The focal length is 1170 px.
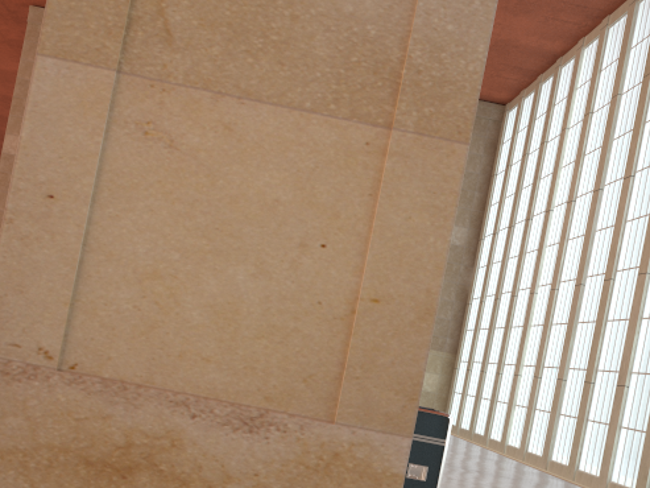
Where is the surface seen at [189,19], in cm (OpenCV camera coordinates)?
(-93, -153, 813)

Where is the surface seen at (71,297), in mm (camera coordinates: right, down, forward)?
(-1723, 364, 7900)

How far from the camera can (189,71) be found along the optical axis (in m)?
8.10

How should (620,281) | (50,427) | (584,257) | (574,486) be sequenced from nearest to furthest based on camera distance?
(50,427), (574,486), (620,281), (584,257)

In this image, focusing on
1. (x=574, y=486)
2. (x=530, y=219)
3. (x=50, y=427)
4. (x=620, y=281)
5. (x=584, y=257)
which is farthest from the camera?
(x=530, y=219)

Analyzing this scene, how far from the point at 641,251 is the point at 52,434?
31584 mm

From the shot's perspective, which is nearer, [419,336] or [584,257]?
[419,336]

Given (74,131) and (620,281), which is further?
(620,281)

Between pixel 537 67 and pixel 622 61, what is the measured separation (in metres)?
12.5

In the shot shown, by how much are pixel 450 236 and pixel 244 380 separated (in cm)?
173

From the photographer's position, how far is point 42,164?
794cm

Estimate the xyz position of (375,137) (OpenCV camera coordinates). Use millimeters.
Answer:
(344, -727, 8163)

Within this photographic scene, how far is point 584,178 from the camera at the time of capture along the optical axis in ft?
149

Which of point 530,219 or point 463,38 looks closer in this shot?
point 463,38

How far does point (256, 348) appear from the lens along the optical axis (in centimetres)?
797

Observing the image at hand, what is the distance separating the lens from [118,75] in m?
8.06

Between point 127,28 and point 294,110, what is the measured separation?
127 centimetres

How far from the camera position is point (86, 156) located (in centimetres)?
796

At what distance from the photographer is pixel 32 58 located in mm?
61954

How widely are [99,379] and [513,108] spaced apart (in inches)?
2198

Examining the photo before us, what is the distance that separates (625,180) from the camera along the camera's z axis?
39.8 m

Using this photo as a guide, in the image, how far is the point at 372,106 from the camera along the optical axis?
8.18 metres

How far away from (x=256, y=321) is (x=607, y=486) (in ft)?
96.0
